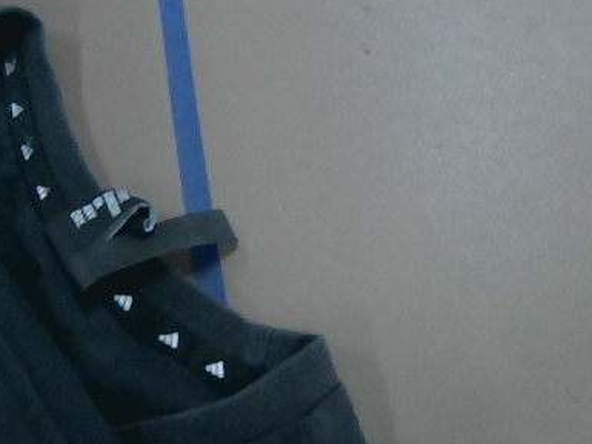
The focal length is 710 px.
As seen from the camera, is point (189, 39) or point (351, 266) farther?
point (189, 39)

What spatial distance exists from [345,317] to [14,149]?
14.1cm

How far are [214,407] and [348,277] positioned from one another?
6.1cm

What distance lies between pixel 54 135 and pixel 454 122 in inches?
5.85

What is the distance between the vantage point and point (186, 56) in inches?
11.19

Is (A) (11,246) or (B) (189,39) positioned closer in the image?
(A) (11,246)

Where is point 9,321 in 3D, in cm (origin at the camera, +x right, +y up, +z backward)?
(-9.1, -3.2, -23.0)

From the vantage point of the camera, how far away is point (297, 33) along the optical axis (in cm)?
28.4

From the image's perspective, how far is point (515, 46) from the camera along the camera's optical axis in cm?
27.1

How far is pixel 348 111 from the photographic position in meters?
0.266

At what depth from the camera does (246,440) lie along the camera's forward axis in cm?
21.0

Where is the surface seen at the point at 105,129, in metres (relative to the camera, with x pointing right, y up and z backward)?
(-0.072, 0.035, -0.273)

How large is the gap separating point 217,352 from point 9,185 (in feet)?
0.343

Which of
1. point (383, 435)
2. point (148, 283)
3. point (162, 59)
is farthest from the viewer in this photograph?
point (162, 59)

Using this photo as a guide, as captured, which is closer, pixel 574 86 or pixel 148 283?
pixel 148 283

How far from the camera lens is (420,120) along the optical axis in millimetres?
261

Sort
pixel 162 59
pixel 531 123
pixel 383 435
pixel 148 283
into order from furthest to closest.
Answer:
1. pixel 162 59
2. pixel 531 123
3. pixel 148 283
4. pixel 383 435

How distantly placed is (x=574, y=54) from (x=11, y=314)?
22.1 centimetres

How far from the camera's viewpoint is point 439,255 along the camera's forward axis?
0.779ft

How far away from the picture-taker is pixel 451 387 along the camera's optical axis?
21.8cm

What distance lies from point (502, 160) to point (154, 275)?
0.127m

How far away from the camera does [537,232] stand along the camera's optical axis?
0.238 meters

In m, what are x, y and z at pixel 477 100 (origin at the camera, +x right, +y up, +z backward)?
(0.067, 0.045, -0.262)
